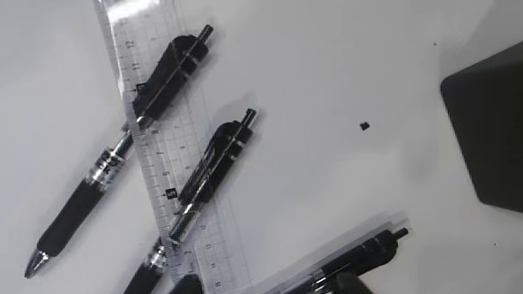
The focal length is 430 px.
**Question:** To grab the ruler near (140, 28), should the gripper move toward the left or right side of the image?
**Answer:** left

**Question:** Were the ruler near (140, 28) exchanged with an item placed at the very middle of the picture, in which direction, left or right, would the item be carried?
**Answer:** left

